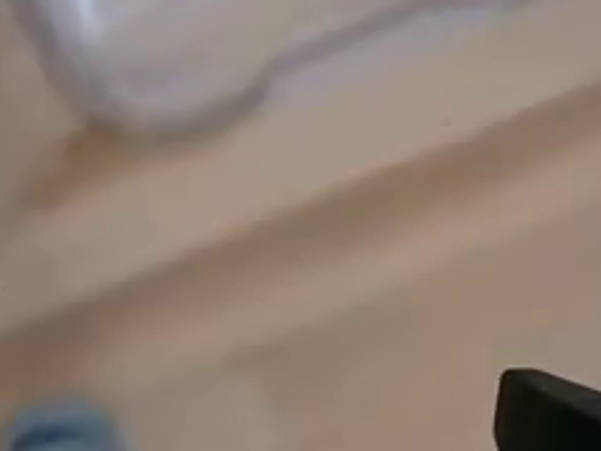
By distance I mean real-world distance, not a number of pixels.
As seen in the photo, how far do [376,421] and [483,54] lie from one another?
0.522ft

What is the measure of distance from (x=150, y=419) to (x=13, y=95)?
0.14 meters

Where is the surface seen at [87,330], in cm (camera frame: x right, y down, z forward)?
(-8.6, 4.2, 32.2)

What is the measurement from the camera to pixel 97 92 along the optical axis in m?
0.30

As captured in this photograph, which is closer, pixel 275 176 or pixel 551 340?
pixel 275 176

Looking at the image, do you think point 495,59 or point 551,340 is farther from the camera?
point 551,340

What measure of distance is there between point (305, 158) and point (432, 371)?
112 millimetres

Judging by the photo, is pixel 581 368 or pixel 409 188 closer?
pixel 409 188

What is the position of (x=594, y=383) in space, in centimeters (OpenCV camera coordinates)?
(12.8, 7.2, 39.7)

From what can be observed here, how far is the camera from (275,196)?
13.07 inches

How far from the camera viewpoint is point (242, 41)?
314mm

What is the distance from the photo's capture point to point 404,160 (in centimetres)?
34.5

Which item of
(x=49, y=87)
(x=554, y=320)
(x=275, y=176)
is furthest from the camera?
(x=554, y=320)

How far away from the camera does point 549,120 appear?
359 mm

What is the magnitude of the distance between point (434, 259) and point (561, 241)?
0.06 metres

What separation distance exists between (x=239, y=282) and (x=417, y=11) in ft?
0.41

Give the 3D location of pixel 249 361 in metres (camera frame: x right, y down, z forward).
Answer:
(-0.022, 0.057, 0.346)

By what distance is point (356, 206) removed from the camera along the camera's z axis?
1.125 feet

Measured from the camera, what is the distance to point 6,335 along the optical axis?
12.28 inches

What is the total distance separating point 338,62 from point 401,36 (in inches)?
1.03

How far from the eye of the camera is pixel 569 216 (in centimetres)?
37.2

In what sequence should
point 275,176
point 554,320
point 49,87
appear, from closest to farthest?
1. point 49,87
2. point 275,176
3. point 554,320

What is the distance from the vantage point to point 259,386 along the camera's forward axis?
0.35m
